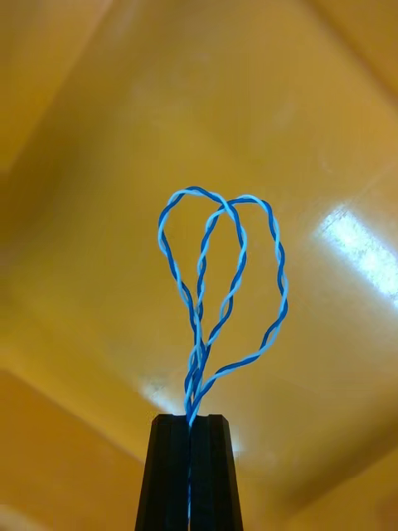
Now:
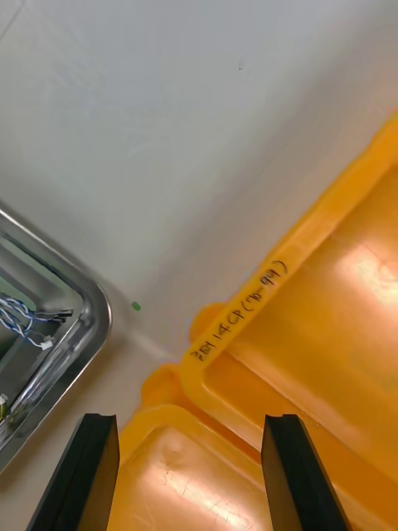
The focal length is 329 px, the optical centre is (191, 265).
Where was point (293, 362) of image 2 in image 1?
[31, 349]
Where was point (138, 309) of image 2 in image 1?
out of view
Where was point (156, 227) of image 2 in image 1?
out of view
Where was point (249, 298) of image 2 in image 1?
out of view
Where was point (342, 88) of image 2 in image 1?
out of view
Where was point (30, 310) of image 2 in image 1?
out of view
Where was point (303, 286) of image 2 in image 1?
[25, 253]
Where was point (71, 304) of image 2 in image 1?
out of view
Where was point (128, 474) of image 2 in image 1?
out of view
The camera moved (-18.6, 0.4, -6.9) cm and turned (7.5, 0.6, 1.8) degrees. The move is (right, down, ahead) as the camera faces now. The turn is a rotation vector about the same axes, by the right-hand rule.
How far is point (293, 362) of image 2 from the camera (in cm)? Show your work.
In image 1: (31, 349)
Lens distortion: small
Without the rotation = (31, 349) rotated by (-7.5, -0.6, -1.8) degrees = (23, 403)
Parallax in x = 23 − 293 = -270 px
Pixels from centre = 23 − 191 = -168 px
Depth = (focal length × move right − pixels from centre × move ahead) / parallax = (329 × (-18.6) − (-168) × (-6.9)) / (-270) = (-6119.4 − 1159.2) / (-270) = -7278.6 / (-270) = 27.0 cm
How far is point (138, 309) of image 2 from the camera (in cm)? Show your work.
In image 1: out of view, so can't triangulate
Depth ≈ 26.6 cm
